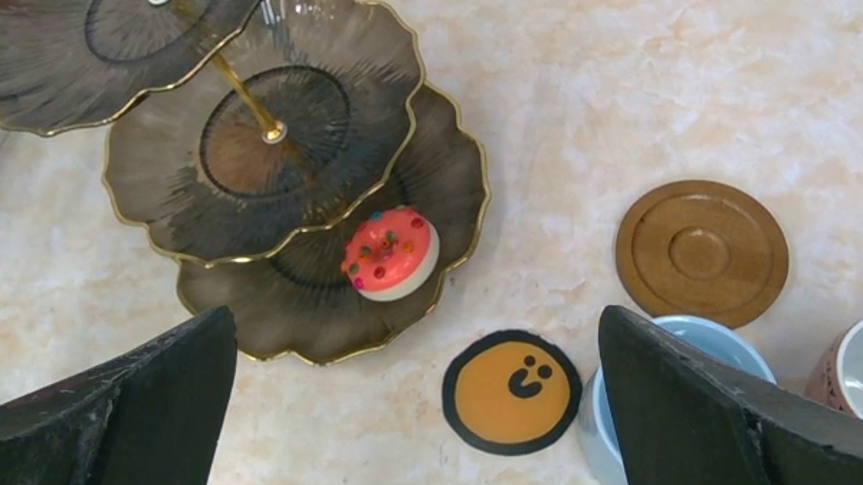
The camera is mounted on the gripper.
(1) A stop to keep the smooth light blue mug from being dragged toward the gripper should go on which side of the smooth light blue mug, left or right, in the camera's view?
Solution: left
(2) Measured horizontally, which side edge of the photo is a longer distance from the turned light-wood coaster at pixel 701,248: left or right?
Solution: left
